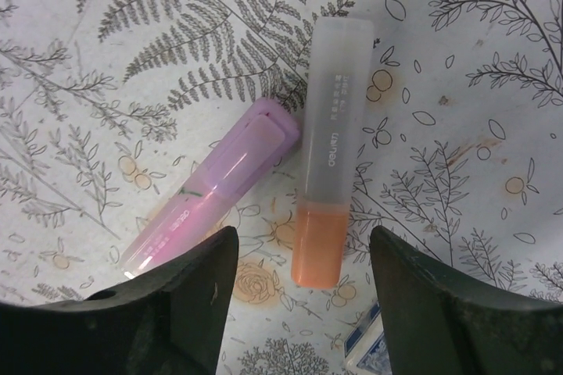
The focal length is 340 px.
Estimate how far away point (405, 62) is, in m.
0.138
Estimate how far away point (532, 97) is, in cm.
13.9
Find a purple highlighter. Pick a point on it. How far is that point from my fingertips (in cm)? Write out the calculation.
Where the fingertips would meet: pixel (303, 233), depth: about 14.9 cm
Purple highlighter: pixel (263, 134), depth: about 13.5 cm
Ahead = object depth - fingertip depth = 13.5 - 14.9 = -1.4 cm
Right of the fingertips: about -1.6 cm
Down from the fingertips: about -4.1 cm
Total distance = sqrt(ahead^2 + right^2 + down^2) = sqrt((-1.4)^2 + (-1.6)^2 + (-4.1)^2) = 4.6 cm
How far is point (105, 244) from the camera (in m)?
0.182
